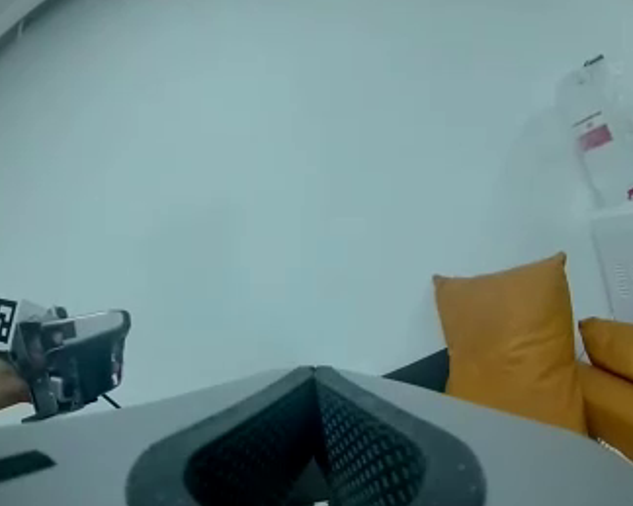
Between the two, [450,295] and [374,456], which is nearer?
[374,456]

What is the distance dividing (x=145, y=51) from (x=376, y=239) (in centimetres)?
104.9

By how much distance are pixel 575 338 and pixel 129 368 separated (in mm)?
1302

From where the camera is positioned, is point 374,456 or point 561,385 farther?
point 561,385

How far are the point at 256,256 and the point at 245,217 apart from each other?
0.388 ft

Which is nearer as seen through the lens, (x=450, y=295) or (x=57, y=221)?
(x=450, y=295)

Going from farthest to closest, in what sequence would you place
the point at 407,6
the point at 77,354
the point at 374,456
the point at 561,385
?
the point at 407,6 → the point at 561,385 → the point at 77,354 → the point at 374,456

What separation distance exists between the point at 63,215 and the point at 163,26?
78.8 cm

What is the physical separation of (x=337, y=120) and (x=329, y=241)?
36.1 cm

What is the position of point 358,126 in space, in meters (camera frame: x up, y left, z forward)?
(0.373, -0.124, 0.816)

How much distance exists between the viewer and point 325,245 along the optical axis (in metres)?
0.825

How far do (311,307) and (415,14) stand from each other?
1.022 meters

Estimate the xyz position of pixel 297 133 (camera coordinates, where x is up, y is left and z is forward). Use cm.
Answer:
(35.1, 5.5, 82.5)

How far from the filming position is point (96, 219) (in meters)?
0.866

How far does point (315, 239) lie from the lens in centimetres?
82.6

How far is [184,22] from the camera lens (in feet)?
2.751

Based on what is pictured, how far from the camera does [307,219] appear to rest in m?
0.827

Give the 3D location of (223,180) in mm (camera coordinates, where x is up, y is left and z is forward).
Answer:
(213, 276, 838)

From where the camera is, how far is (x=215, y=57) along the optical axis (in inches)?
32.85

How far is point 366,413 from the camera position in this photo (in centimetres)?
8.0

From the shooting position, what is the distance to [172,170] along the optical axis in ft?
2.776

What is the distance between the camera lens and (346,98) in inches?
32.12

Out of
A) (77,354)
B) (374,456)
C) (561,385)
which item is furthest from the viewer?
(561,385)
